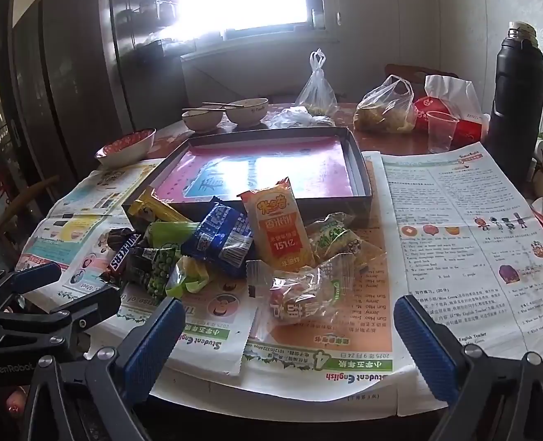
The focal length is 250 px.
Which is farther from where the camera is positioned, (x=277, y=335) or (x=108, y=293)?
(x=277, y=335)

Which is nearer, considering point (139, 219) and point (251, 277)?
point (251, 277)

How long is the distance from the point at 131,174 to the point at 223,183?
0.262 meters

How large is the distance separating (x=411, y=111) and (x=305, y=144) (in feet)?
0.868

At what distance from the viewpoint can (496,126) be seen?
0.276 m

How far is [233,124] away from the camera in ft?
2.138

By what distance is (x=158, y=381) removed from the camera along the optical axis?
153mm

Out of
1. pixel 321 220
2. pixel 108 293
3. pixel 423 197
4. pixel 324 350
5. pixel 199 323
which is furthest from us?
pixel 423 197

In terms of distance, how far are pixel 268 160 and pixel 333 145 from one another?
111mm

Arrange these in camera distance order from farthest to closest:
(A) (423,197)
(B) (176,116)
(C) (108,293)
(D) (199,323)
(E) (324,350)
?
(B) (176,116), (A) (423,197), (D) (199,323), (E) (324,350), (C) (108,293)

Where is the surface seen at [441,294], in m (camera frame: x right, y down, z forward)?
(0.144, 0.063, 0.174)

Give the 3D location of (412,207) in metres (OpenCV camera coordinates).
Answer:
(0.171, -0.017, 0.273)

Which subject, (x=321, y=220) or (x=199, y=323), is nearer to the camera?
(x=199, y=323)

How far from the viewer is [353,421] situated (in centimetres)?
12.1

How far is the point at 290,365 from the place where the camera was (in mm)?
152

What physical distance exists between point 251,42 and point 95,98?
0.873 m

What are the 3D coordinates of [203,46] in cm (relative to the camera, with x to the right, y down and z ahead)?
(-41.4, -100.9, 118.1)

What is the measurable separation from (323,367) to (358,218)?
0.502 ft

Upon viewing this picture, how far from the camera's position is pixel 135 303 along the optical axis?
207 millimetres

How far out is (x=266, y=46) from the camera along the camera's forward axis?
45.75 inches

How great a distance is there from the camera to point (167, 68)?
3.575 feet

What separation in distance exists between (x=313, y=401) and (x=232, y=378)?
5.6cm

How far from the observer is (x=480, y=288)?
0.167m
